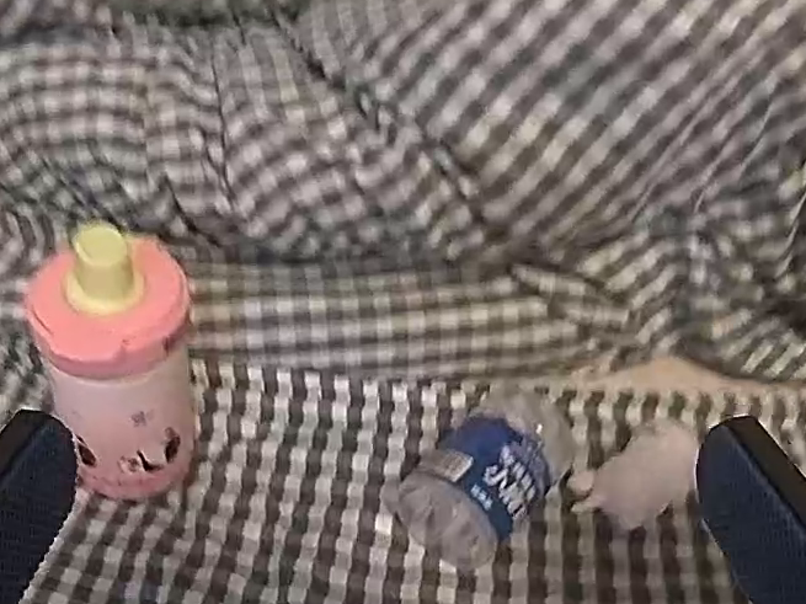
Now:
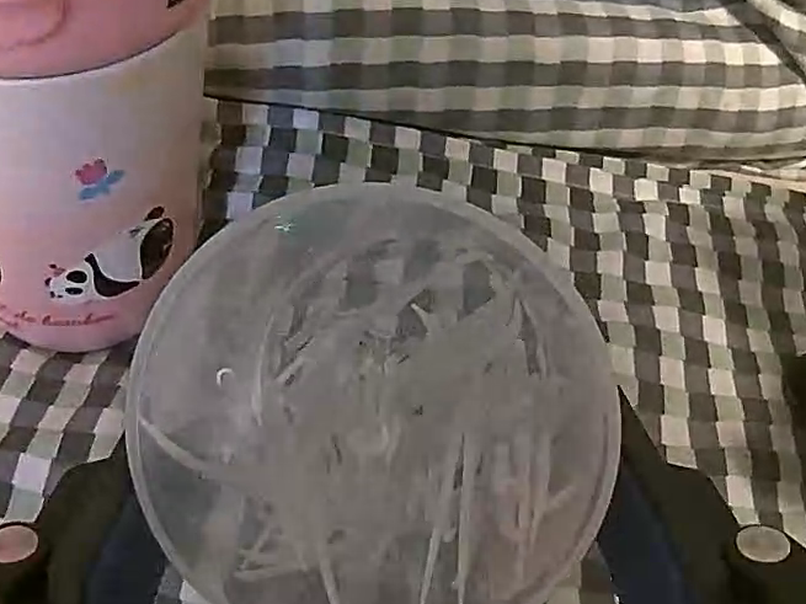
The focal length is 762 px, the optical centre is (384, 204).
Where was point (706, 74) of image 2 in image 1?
[491, 327]
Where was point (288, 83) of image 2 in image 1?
[241, 353]
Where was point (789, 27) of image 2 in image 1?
[548, 289]
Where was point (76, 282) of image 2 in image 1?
[133, 465]
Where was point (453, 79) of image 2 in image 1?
[332, 346]
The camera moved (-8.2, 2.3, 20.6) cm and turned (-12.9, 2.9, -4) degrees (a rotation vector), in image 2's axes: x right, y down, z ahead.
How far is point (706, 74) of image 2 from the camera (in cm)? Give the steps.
Same point in image 1: (491, 327)
Lens distortion: too large to triangulate
Depth ≈ 26.7 cm
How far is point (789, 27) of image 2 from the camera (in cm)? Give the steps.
Same point in image 1: (548, 289)
Lens distortion: too large to triangulate
Depth ≈ 26.3 cm
